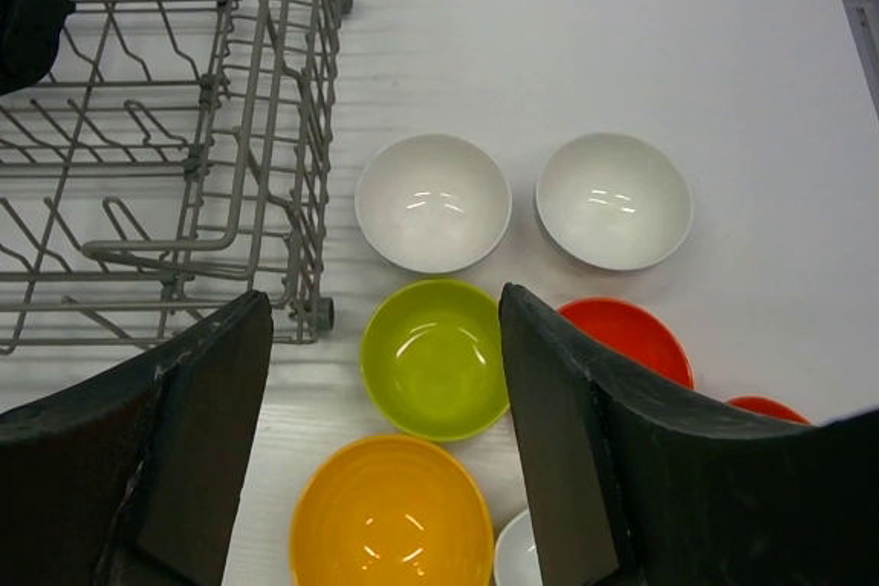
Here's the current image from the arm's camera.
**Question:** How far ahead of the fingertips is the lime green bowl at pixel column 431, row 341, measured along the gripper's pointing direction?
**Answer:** The remaining forward travel before the fingers are even with the lime green bowl at pixel column 431, row 341 is 144 mm.

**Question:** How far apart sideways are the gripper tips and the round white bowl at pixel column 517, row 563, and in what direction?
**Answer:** Lining my fingers up with the round white bowl at pixel column 517, row 563 takes a sideways move of 77 mm to the right.

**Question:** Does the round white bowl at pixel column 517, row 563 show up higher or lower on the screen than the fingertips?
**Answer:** The round white bowl at pixel column 517, row 563 is lower in the photo.

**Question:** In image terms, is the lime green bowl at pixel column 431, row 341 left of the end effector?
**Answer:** No

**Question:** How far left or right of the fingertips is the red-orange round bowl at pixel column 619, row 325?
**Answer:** With respect to the gripper tips, the lateral displacement of the red-orange round bowl at pixel column 619, row 325 is 160 mm to the right.

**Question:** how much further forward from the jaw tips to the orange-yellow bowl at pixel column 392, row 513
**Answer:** Along the gripper's pointing direction, the orange-yellow bowl at pixel column 392, row 513 lies ahead of the fingertips by 27 mm.

